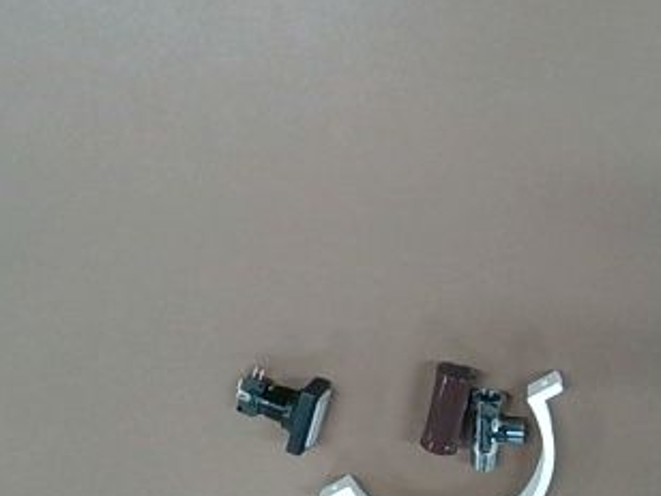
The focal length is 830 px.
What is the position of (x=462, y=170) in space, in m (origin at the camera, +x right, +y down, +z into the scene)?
(0.091, -0.053, 0.568)

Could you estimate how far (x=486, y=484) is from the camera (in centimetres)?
61.3

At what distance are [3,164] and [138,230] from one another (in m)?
0.105

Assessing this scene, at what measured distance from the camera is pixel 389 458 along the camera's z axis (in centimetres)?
62.1

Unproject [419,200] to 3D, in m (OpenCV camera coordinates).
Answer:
(0.063, -0.032, 0.577)

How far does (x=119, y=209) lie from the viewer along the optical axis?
61.0cm

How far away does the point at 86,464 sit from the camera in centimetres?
65.7

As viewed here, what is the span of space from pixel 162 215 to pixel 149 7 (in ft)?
0.464

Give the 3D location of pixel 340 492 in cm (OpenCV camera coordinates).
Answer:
(0.8, 18.2, 61.3)

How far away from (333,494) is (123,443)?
0.548 feet

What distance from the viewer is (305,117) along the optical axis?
0.576 meters

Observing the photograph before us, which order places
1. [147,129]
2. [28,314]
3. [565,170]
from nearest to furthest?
[565,170] → [147,129] → [28,314]

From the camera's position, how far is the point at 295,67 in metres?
0.570

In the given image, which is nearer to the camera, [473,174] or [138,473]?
[473,174]

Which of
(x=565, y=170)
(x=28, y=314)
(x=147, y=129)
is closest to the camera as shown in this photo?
(x=565, y=170)

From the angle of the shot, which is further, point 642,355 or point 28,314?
point 28,314

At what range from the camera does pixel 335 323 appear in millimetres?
604

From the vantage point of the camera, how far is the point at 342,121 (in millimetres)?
573

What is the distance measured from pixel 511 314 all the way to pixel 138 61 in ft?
1.023

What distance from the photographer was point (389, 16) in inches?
21.81

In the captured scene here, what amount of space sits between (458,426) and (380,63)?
0.841 ft

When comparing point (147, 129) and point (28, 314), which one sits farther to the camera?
point (28, 314)

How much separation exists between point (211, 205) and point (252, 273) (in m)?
0.056
